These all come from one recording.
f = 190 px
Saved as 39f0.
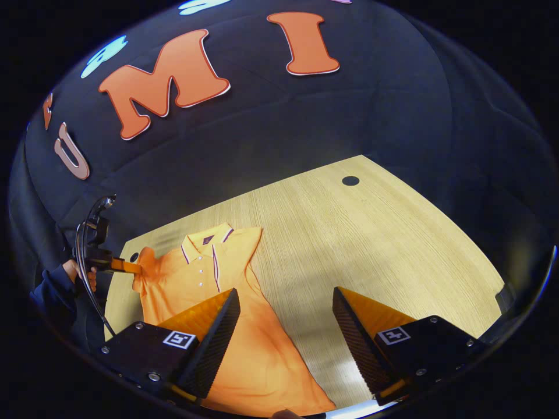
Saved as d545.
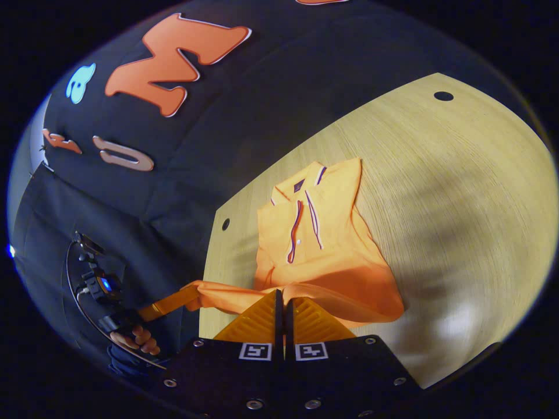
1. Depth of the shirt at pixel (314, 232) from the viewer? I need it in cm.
33.1 cm
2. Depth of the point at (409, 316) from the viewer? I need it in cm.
15.4 cm
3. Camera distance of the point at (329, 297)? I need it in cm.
13.9 cm
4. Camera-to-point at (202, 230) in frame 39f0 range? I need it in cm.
55.2 cm
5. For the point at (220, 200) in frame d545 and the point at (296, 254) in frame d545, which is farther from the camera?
the point at (220, 200) in frame d545
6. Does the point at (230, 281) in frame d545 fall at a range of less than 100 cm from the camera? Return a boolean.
true
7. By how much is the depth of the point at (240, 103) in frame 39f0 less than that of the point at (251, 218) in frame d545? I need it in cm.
15.1 cm
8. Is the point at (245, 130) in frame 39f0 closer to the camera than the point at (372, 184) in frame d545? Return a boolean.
false
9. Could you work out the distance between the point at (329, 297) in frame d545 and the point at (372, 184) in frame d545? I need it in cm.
24.7 cm
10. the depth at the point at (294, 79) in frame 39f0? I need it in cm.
37.5 cm
